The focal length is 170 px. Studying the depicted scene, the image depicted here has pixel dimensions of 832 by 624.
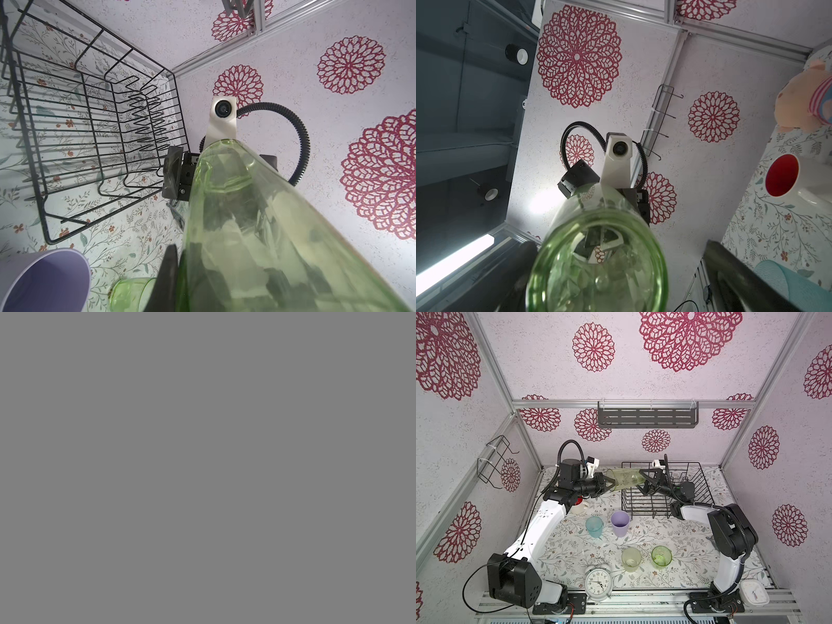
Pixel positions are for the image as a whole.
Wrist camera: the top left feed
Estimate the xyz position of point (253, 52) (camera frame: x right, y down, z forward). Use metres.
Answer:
(0.176, -0.387, 0.725)

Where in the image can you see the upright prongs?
(149,118)

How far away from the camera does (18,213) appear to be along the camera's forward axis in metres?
0.232

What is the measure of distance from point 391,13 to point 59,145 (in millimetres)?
951

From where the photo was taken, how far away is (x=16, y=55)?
260 millimetres

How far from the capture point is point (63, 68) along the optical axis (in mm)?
336

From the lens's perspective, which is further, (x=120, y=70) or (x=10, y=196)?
(x=120, y=70)

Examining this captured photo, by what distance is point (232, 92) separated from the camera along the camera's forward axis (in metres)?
0.769

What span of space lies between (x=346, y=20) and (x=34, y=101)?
0.892 m

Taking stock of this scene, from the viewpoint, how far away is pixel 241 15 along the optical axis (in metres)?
0.401

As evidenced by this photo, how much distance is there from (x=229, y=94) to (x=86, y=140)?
0.591m

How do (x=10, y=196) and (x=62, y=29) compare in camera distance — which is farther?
(x=62, y=29)

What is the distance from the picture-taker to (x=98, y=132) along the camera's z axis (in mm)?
387

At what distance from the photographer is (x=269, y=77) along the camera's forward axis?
0.718 meters

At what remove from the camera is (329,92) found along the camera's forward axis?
2.181 ft

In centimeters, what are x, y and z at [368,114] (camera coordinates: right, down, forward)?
(51.0, -12.4, 64.1)

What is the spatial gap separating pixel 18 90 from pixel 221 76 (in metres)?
0.710
